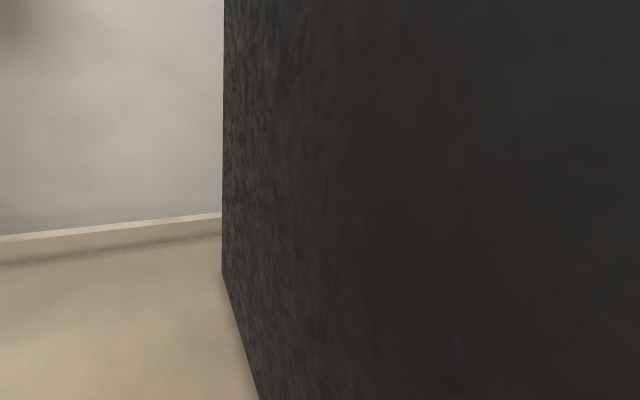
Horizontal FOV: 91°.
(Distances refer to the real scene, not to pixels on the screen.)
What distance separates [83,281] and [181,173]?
19.42 inches

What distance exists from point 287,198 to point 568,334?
15.30 inches

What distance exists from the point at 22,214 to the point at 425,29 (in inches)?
56.18

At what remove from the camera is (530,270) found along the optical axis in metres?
0.178

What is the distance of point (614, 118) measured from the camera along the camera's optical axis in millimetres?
140

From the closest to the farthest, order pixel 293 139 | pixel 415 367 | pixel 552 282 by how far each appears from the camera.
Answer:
1. pixel 552 282
2. pixel 415 367
3. pixel 293 139

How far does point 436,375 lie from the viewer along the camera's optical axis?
25.0cm

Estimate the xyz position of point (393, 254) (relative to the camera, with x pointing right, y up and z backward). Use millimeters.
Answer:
(65, -49, -283)

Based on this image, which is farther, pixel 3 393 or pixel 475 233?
pixel 3 393

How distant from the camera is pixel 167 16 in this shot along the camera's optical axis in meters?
1.004

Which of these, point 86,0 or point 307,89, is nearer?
point 307,89

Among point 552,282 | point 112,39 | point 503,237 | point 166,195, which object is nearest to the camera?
point 552,282

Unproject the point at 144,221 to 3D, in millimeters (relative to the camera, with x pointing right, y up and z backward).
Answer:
(-674, -83, -1220)

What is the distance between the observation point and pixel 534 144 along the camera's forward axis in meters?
0.170

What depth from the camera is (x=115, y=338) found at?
0.895 meters

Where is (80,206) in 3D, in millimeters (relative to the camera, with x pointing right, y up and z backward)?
(-886, -24, -1176)

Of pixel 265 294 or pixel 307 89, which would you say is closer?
pixel 307 89

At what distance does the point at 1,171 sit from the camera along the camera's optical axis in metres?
1.019

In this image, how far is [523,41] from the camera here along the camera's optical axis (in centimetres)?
17.0

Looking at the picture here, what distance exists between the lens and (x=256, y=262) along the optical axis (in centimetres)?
70.6

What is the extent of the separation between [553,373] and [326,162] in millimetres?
274

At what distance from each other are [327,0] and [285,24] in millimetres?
122

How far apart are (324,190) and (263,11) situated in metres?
0.338
